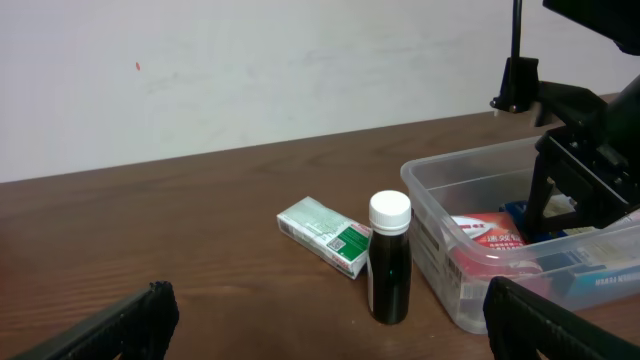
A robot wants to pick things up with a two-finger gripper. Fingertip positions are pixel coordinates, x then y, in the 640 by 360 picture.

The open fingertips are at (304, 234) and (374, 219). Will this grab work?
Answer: No

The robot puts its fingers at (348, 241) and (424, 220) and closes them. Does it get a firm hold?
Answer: Yes

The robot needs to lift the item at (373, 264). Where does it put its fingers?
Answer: [[355, 235], [425, 238]]

